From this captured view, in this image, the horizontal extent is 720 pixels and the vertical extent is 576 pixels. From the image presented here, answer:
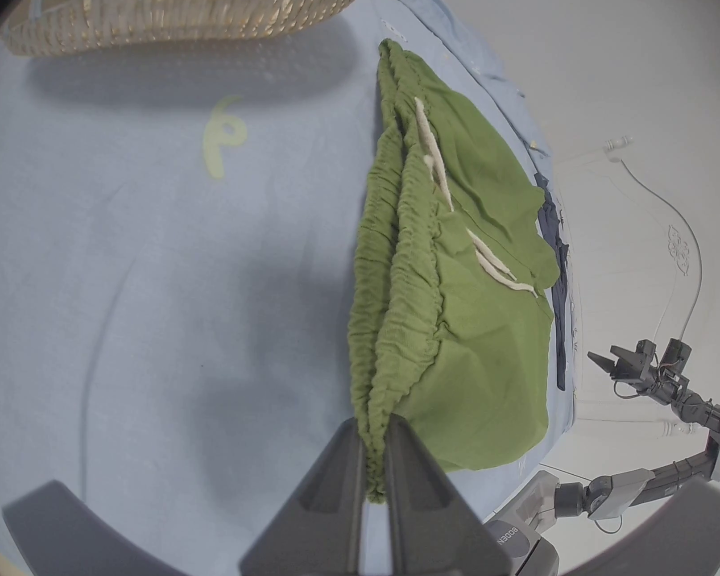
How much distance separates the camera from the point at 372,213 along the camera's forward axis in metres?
0.119

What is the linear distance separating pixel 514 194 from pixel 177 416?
35.9 centimetres

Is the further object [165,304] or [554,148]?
[554,148]

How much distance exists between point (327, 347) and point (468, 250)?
0.109 meters

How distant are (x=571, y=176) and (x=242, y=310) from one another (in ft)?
5.142

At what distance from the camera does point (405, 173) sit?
0.123m

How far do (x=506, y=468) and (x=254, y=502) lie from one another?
12.70 inches

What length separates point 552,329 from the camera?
0.427 m

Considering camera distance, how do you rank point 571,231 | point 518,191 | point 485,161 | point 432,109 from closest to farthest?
point 432,109, point 485,161, point 518,191, point 571,231

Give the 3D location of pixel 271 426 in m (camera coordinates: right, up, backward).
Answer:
(-0.039, -0.059, -0.086)

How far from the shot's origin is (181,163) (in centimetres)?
8.0

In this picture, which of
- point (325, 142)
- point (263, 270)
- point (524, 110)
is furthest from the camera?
point (524, 110)

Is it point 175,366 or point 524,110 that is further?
point 524,110

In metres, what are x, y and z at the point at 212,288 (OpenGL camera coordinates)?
(-0.059, 0.001, -0.084)

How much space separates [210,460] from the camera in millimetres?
68

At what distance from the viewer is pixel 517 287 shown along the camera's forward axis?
23.4 centimetres

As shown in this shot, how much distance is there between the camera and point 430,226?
12.1cm

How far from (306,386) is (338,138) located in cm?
14.5

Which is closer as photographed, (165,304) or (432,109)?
(165,304)

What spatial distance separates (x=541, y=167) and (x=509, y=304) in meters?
0.826

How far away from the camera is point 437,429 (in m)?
0.104

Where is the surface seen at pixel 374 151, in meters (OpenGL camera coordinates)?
(0.009, 0.098, -0.152)

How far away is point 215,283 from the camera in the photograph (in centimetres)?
8.5
